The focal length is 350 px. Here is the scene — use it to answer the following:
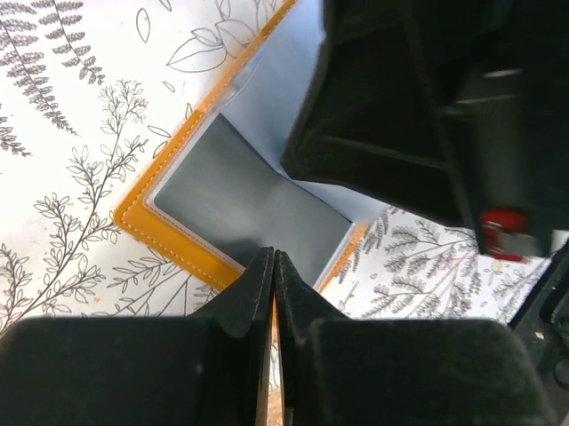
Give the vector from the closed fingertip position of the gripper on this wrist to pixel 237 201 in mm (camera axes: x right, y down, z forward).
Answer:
(-17, -25, 12)

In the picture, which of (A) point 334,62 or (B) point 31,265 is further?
(B) point 31,265

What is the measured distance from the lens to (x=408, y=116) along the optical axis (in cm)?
9.0

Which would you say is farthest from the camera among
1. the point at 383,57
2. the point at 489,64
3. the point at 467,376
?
the point at 383,57

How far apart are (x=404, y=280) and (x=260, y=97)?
0.135 metres

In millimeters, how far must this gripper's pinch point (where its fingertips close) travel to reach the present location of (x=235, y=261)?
25

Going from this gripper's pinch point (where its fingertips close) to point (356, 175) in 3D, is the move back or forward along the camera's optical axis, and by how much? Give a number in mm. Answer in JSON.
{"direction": "back", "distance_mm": 26}

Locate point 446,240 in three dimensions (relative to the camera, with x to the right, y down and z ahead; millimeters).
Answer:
(105, 16, 216)

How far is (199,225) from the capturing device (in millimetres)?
157

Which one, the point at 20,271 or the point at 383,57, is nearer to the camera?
the point at 383,57

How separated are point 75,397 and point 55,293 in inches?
5.21

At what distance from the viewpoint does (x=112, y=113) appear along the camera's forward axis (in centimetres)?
13.7

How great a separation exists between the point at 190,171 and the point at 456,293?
185 millimetres

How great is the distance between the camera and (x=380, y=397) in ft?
0.097

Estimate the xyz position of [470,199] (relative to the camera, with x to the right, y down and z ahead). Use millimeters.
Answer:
(42, -4, 75)

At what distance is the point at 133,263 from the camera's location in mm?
149

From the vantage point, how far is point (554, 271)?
26.2cm

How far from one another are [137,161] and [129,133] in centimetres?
1.2

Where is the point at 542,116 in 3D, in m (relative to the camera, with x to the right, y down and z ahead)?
(0.039, -0.015, 0.051)

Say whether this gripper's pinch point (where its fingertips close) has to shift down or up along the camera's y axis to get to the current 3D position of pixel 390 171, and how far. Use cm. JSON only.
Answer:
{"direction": "up", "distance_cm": 3.2}

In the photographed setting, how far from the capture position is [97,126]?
0.446 ft

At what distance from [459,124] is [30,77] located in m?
0.143

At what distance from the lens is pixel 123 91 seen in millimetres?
138

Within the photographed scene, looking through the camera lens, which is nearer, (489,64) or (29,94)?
(489,64)

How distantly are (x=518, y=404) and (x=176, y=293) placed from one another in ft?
0.478

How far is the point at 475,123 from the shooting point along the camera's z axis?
0.060 metres

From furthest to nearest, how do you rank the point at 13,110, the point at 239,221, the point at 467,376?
the point at 239,221 > the point at 13,110 > the point at 467,376
